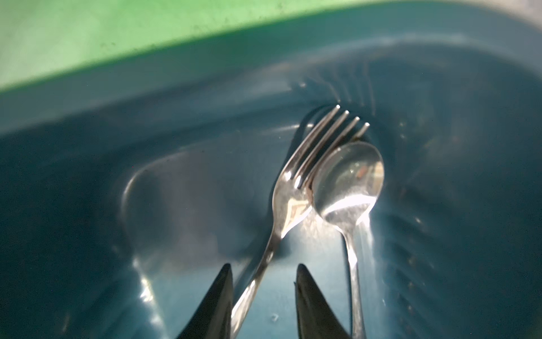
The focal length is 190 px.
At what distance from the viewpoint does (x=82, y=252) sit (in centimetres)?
8.3

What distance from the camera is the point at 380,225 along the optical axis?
0.101 m

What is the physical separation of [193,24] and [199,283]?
0.400 feet

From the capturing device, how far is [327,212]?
9.5 centimetres

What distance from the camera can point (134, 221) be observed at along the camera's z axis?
97 mm

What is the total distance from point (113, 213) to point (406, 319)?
16.0 centimetres

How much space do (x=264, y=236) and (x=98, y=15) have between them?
0.121 metres

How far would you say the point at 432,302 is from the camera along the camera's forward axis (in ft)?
0.281

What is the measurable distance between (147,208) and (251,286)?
6.9 centimetres

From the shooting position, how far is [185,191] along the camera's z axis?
95mm

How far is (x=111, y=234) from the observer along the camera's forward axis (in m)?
0.094

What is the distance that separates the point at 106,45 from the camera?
83 millimetres

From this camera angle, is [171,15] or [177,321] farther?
[177,321]

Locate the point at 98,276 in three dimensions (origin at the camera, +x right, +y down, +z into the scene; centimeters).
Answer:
(-7.9, 4.8, 9.0)

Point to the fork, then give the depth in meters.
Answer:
[295,188], 0.096 meters

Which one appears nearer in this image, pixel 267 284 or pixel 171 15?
pixel 171 15

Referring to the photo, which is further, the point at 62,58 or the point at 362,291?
the point at 362,291

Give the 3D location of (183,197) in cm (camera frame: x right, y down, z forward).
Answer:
(-4.2, 1.5, 9.6)
